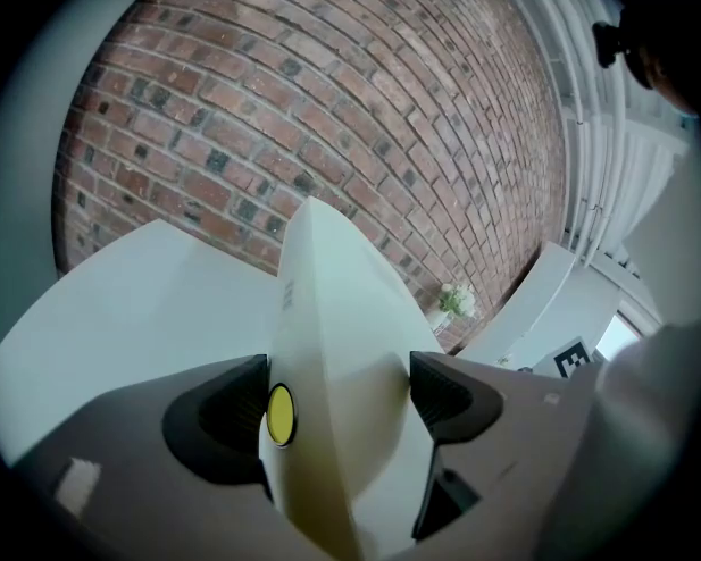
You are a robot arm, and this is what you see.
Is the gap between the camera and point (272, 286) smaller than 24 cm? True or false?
false
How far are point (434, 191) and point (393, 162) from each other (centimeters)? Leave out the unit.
16.0
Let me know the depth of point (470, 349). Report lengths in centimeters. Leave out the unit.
118.7
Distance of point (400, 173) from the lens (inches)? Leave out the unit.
14.8
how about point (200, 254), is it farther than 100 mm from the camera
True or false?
true
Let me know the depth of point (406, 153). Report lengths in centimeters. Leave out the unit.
35.1
